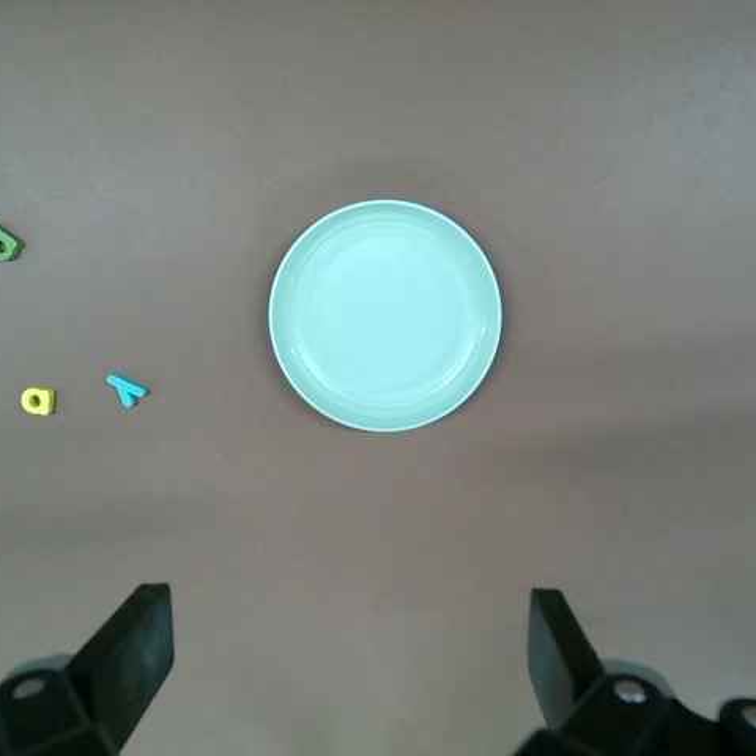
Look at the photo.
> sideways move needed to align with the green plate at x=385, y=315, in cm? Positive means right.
0.5
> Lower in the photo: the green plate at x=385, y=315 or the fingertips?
the fingertips
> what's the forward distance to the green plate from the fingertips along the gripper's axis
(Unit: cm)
38.6
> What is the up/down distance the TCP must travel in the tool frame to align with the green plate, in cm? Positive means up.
7.3
